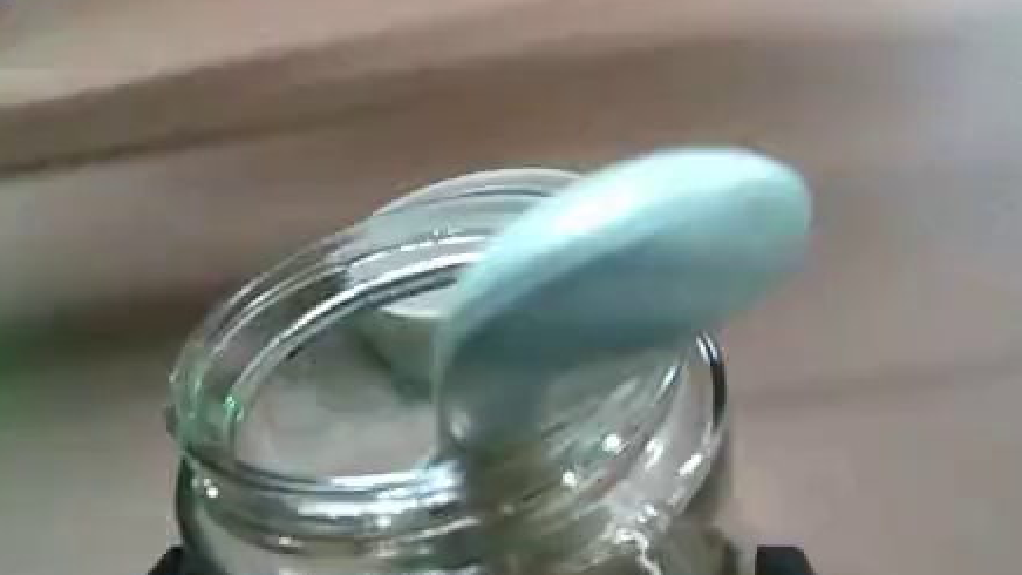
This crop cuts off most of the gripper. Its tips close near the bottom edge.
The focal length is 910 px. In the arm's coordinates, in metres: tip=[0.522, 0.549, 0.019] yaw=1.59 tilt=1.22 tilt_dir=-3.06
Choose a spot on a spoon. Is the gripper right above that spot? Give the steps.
Spoon: at (615, 259)
Going straight down, the gripper lands at: (494, 556)
Offset right in the image: about 0.029 m
Offset up in the image: about -0.006 m, after correcting for the viewing angle (in raw pixels, the point is above the landing spot)
Image right, in the arm's axes = (cos(yaw), sin(yaw)) = (cos(1.59), sin(1.59)) = (-0.019, 1.000)
Image up, in the arm's axes = (-sin(yaw), cos(yaw)) = (-1.000, -0.019)
Move = offset right * image right + offset up * image up = 0.029 * (-0.019, 1.000) + (-0.006) * (-1.000, -0.019) = (0.005, 0.029) m
Target = tip + move = (0.522, 0.549) + (0.005, 0.029) = (0.527, 0.578) m
Length of the move = sqrt(0.005^2 + 0.029^2) = 0.029 m
Lined up (within 0.02 m)? 0.029 >= 0.02, so no
